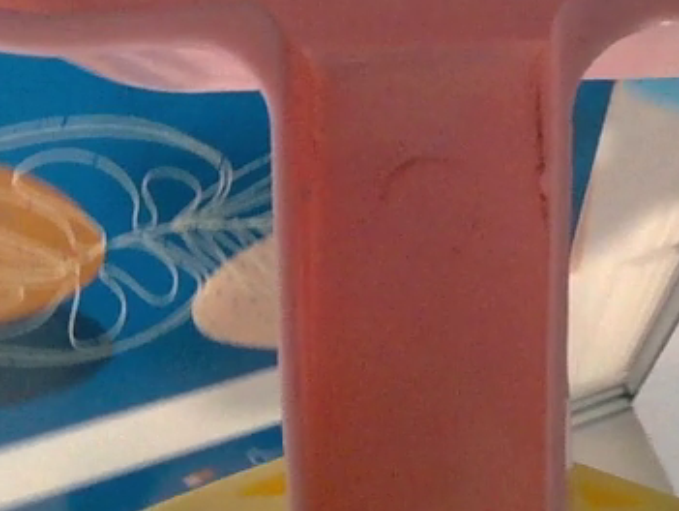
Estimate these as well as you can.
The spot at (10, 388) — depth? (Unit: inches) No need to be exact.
24
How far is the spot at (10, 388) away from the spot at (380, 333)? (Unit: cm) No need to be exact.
59
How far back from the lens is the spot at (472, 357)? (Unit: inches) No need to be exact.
3
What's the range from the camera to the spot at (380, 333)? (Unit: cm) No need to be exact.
7
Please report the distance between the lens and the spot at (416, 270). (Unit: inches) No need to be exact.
3
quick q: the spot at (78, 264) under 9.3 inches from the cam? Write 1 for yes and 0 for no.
0
